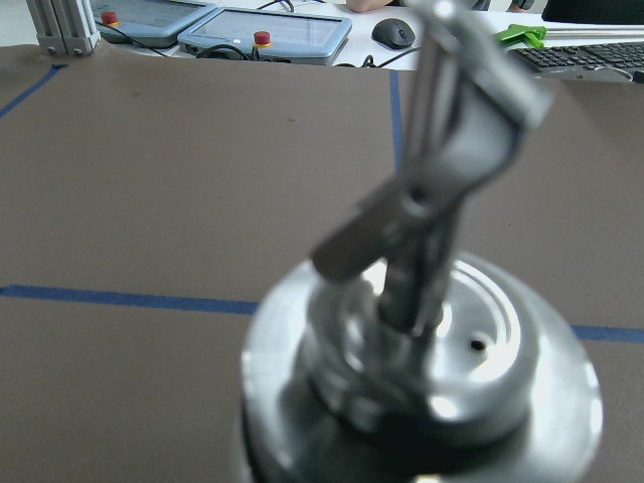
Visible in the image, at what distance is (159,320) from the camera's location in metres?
0.278

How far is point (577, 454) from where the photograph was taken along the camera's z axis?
0.141m

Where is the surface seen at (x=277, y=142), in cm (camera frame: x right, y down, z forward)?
(-4.4, -9.3, 44.3)

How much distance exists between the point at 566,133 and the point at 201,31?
69.3cm

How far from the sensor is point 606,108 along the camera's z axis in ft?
1.722

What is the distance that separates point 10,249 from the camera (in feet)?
1.052

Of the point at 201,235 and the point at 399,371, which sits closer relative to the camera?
the point at 399,371

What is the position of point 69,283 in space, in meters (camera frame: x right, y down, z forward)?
(-0.163, 0.028, 0.298)

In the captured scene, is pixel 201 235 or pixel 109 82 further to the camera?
pixel 109 82

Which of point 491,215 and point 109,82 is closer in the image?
point 491,215

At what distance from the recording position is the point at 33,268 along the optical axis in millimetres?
307

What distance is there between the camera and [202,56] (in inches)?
33.37

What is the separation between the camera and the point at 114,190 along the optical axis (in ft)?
1.233

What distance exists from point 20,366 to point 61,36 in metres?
0.458

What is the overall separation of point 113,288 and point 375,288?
205mm

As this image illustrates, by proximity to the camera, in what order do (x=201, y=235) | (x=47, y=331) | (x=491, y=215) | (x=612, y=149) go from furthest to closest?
(x=612, y=149)
(x=491, y=215)
(x=201, y=235)
(x=47, y=331)

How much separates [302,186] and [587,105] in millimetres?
363

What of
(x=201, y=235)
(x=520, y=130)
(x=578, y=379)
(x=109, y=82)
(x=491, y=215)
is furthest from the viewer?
(x=109, y=82)

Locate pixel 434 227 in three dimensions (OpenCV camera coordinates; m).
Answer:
(0.030, -0.003, 0.127)

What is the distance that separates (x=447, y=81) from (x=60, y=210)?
33.4cm

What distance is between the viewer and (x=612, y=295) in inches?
12.05

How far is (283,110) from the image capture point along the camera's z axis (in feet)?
1.625

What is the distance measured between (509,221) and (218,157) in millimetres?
253
